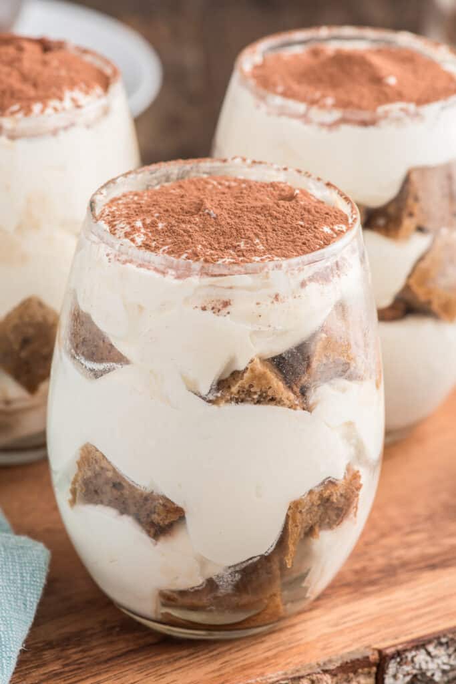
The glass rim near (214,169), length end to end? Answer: I'd say 6.8 cm.
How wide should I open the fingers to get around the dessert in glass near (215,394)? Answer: Around 8.0 cm across.
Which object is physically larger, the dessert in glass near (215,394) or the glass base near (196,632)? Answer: I think the dessert in glass.
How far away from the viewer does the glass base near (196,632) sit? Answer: It's 40.5 cm away.
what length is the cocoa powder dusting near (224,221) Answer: I'd say 6.1 cm.
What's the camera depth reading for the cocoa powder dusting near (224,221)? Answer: Roughly 37.7 cm from the viewpoint.
